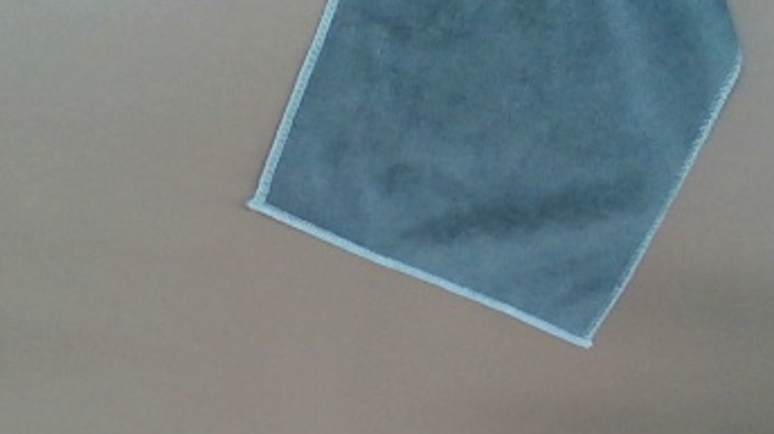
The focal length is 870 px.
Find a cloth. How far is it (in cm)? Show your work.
Position in the image: (520, 66)
Edge pixels: (326, 9), (691, 164)
Apparent size = sqrt((691 - 326)^2 + (164 - 9)^2) = 397 px
True size: about 23.6 cm
Depth = focal length * true size / apparent size = 870 * 23.6 / 397 = 51.7 cm
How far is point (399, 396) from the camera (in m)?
0.571
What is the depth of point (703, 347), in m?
0.555
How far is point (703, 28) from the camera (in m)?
0.502
